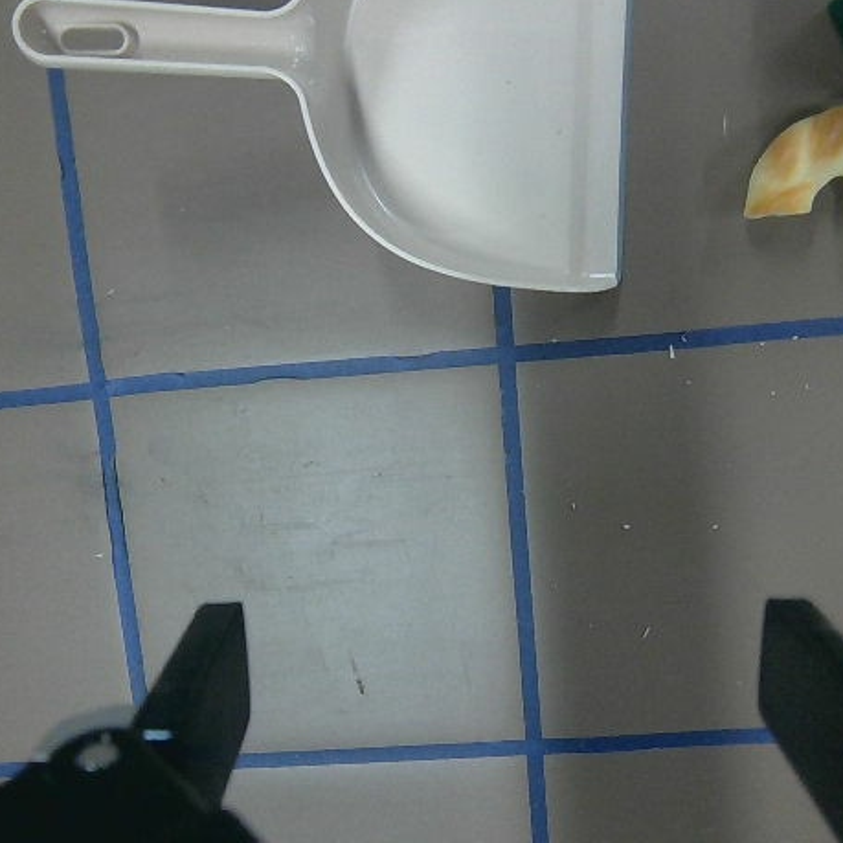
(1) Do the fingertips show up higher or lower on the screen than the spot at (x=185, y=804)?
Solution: higher
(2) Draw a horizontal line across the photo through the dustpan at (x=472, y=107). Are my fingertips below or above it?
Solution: below
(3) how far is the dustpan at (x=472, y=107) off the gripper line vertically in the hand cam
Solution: 130 millimetres up
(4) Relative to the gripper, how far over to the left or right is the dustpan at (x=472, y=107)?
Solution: 3 millimetres to the left
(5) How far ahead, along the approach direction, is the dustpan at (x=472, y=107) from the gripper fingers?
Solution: 340 millimetres
